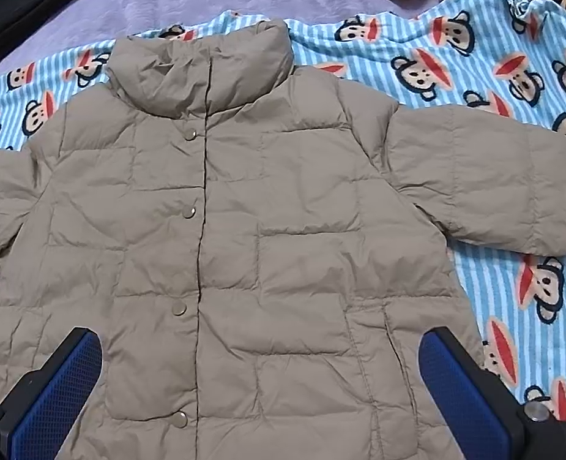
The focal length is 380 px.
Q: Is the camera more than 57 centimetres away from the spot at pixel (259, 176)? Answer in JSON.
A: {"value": false}
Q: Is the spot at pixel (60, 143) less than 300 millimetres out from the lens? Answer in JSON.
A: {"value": false}
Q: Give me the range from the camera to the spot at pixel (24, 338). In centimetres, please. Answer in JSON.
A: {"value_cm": 32.7}
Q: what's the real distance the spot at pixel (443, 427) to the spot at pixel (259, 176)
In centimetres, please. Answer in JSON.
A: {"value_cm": 31.9}
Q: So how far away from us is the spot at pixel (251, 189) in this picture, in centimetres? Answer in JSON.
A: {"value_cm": 39.6}
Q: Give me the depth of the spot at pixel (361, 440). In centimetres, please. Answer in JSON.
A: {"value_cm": 28.0}
